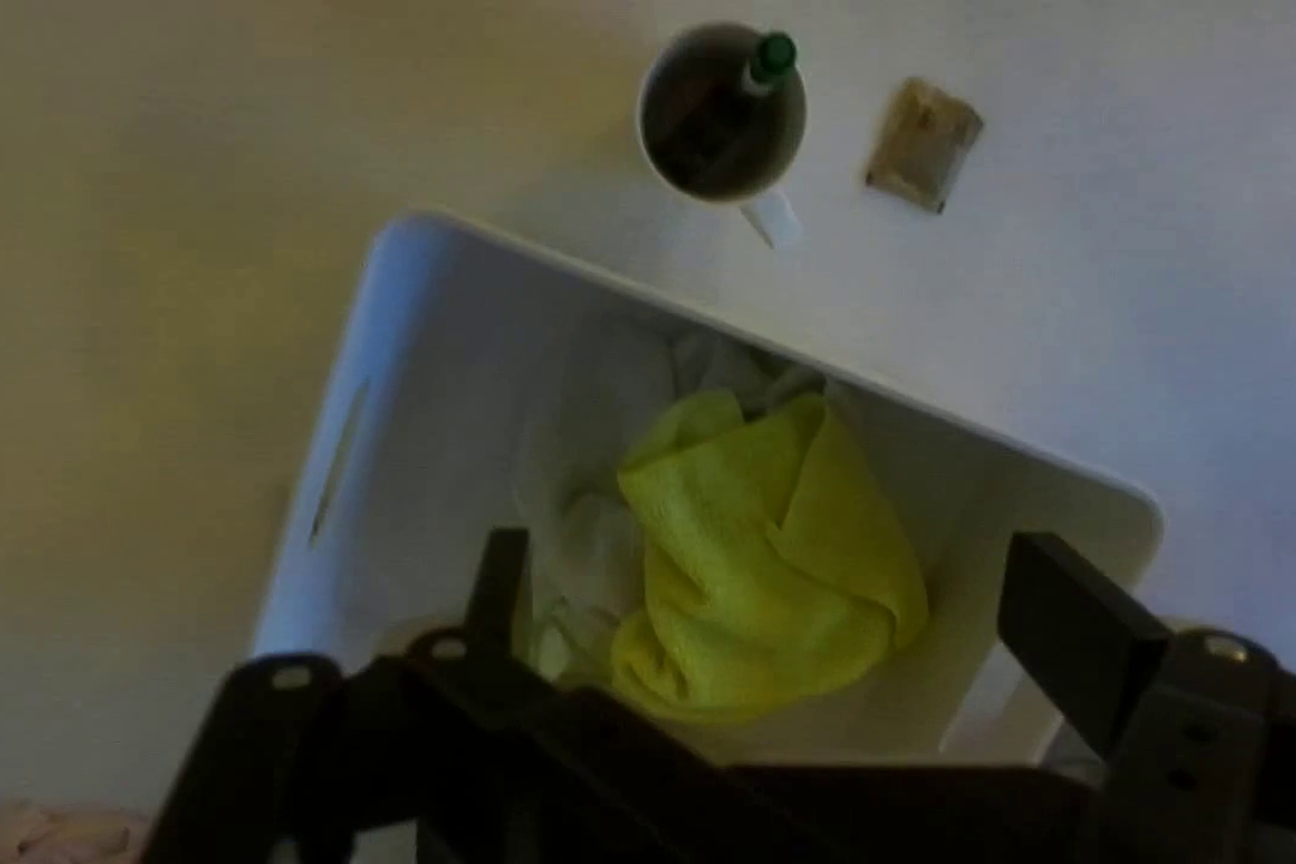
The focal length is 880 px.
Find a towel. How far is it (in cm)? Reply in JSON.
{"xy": [784, 589], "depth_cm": 52.6}
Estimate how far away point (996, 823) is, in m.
0.087
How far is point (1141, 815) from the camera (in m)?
0.078
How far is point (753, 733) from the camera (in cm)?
60.9
